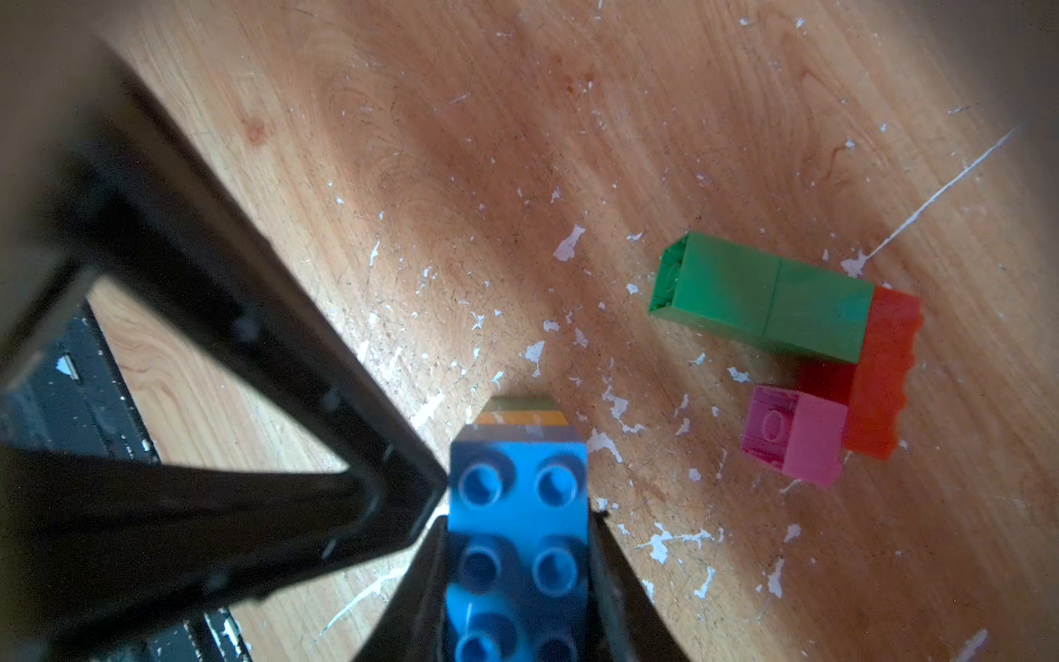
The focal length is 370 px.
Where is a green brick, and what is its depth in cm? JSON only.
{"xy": [822, 302], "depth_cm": 15.1}
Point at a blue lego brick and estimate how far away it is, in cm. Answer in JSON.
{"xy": [516, 596], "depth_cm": 7.9}
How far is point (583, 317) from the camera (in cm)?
18.2
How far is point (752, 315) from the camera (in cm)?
15.1
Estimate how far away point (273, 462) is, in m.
0.18
